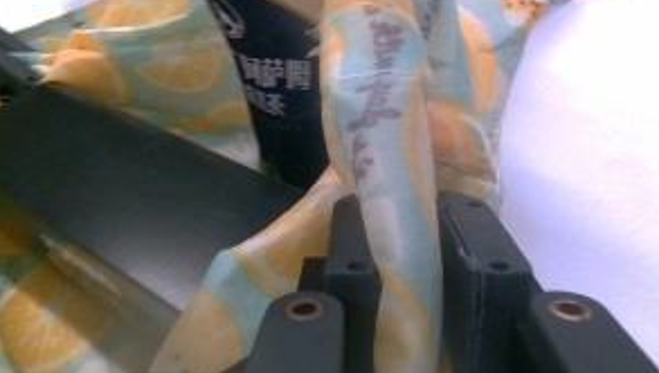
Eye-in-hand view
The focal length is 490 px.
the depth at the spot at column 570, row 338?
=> About 6.1cm
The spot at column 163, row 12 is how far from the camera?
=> About 20.0cm
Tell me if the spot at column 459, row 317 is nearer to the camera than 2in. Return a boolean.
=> False
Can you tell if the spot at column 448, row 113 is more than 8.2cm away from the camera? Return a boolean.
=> True
